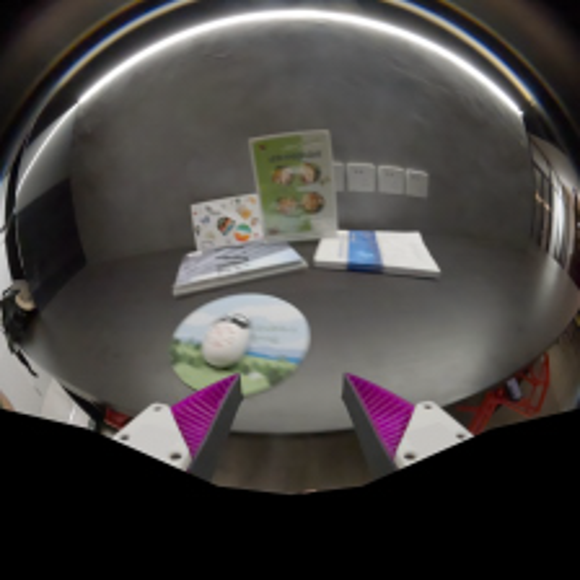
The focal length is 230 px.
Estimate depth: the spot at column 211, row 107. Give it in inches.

19.3 inches

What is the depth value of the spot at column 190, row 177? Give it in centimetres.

61.1 centimetres

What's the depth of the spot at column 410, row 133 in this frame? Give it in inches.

20.5 inches

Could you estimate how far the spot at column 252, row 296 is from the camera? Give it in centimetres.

43.1 centimetres

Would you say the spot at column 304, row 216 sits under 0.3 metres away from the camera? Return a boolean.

False

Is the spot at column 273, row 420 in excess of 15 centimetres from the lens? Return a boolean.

True

